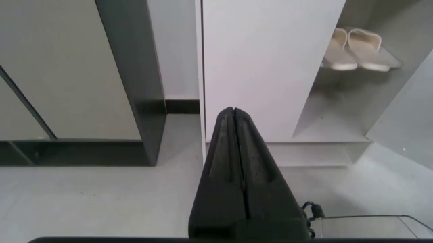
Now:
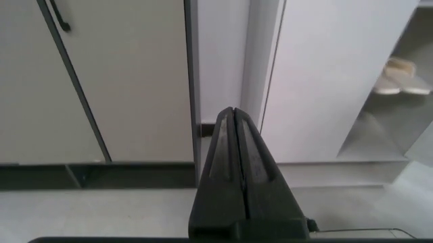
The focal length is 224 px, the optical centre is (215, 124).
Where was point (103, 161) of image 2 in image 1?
[48, 138]
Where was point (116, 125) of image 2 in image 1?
[49, 102]
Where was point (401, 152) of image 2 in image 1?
[363, 133]
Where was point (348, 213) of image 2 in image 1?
[305, 194]
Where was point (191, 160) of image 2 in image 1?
[138, 138]
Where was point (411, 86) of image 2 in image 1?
[369, 61]
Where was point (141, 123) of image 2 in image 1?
[75, 100]
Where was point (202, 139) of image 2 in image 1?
[168, 116]
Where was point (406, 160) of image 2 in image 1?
[367, 141]
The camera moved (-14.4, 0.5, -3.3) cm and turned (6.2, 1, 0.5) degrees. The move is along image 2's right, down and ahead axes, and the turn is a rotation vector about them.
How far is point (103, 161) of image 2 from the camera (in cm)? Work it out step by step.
Same point in image 1: (48, 138)
Lens distortion: small
With the camera's turn undone = (48, 138) rotated by (-6.2, -1, -0.5) degrees = (40, 164)
Disparity in x = 40 - 103 = -63 px
Pixels from centre = 40 - 215 = -175 px
Depth = (focal length · move right - pixels from centre · move ahead) / disparity = (224 · (-14.4) - (-175) · (-3.3)) / (-63) = (-3225.6 - 577.5) / (-63) = -3803.1 / (-63) = 60.4 cm
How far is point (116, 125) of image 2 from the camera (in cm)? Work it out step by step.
Same point in image 1: (49, 102)
Lens distortion: small
With the camera's turn undone = (49, 102) rotated by (-6.2, -1, -0.5) degrees = (44, 128)
Disparity in x = 44 - 116 = -72 px
Pixels from centre = 44 - 215 = -171 px
Depth = (focal length · move right - pixels from centre · move ahead) / disparity = (224 · (-14.4) - (-171) · (-3.3)) / (-72) = (-3225.6 - 564.3) / (-72) = -3789.9 / (-72) = 52.6 cm
